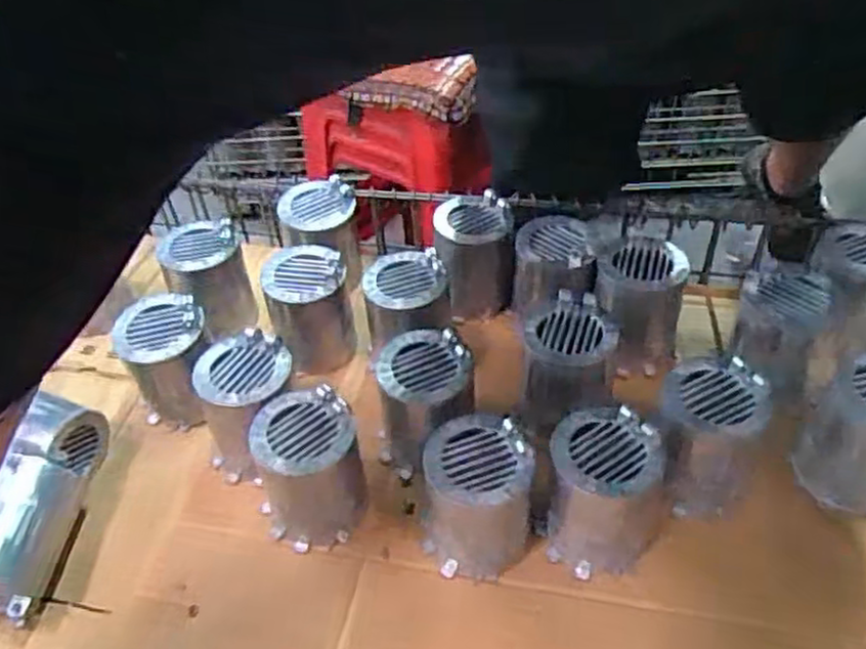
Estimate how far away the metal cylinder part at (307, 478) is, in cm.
63.9
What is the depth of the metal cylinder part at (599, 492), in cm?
60.6
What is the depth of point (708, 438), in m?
0.60
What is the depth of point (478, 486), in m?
0.57
